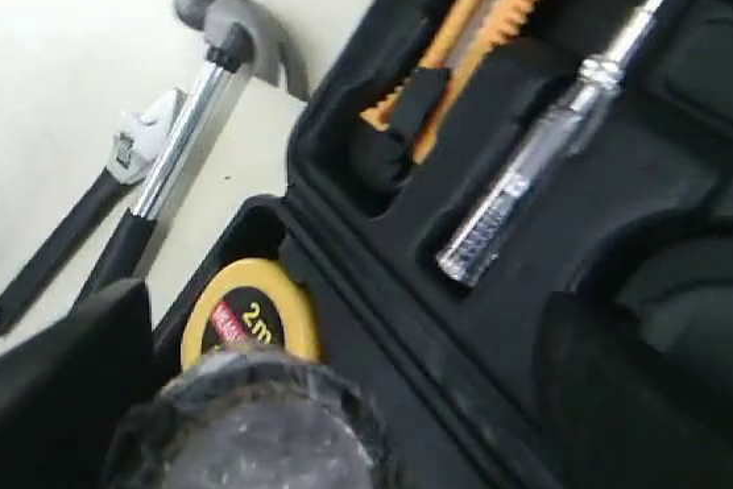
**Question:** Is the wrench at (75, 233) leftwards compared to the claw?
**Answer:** yes

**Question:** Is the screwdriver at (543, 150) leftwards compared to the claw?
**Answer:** no

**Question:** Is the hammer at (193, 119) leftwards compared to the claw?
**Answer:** yes

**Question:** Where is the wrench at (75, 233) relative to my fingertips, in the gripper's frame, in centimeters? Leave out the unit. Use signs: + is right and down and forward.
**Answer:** -13.4, 7.9, 21.5

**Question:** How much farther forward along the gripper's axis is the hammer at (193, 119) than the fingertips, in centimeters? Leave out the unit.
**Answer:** 19.4

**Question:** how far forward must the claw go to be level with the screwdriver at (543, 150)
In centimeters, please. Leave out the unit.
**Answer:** 6.1

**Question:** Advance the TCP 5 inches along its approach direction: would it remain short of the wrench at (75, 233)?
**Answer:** yes

